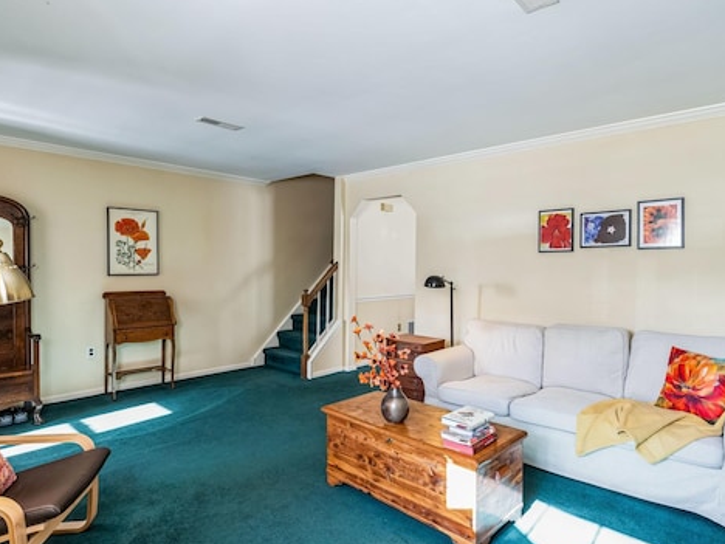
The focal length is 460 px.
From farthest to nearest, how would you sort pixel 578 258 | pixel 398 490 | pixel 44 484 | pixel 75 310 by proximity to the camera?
1. pixel 75 310
2. pixel 578 258
3. pixel 398 490
4. pixel 44 484

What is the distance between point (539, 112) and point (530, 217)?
3.61 feet

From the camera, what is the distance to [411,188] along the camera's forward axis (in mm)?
5234

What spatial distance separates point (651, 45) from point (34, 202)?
5.17m

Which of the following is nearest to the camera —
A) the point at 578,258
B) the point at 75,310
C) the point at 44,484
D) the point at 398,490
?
the point at 44,484

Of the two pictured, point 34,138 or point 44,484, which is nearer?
point 44,484

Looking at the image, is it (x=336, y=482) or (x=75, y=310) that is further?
(x=75, y=310)

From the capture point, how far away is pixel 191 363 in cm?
573

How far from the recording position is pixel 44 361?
461 cm

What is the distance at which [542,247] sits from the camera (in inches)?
164

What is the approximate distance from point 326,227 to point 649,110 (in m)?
4.74

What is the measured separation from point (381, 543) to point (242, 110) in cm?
298

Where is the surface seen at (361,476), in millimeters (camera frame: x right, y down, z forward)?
(-5, 1215, 2738)

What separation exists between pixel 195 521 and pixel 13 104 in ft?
10.4

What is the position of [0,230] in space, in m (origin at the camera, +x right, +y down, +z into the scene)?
(-3.30, -0.38, 4.22)

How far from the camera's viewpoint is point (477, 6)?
80.9 inches

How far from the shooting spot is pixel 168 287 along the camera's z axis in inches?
216

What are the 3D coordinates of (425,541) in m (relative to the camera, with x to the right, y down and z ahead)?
(0.32, 1.38, 2.36)

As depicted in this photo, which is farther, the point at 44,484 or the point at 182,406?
the point at 182,406

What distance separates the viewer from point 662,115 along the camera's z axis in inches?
137

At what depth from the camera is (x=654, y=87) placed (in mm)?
2959

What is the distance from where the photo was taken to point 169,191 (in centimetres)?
549

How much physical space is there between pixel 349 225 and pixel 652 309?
137 inches
